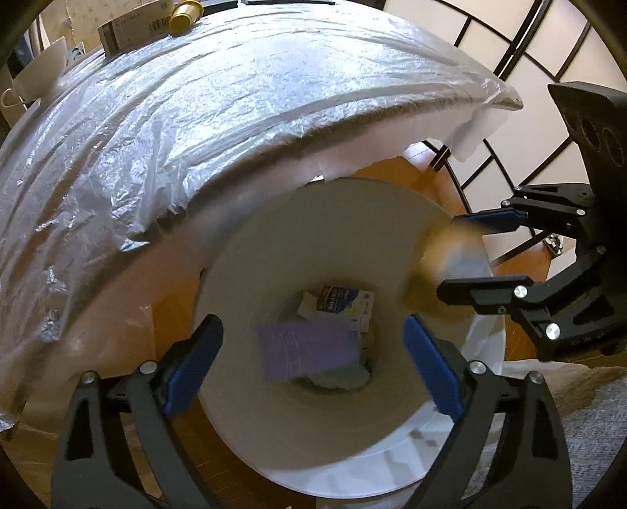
Given 6 centimeters, is pixel <244, 107> nearer the camera than that? no
How far from the camera would you say pixel <337, 376> is? Answer in centimetres. Just the number. 32.0
nearer the camera? pixel <252, 72> or pixel <429, 147> pixel <252, 72>
Estimate the distance from the camera to pixel <233, 55>. Answer in centimetres. Just the number. 10.3
Camera-to-pixel <497, 136> range? Answer in centimetres. Just the number. 76.2
Is pixel <457, 166> at less than 200 centimeters from the camera? yes
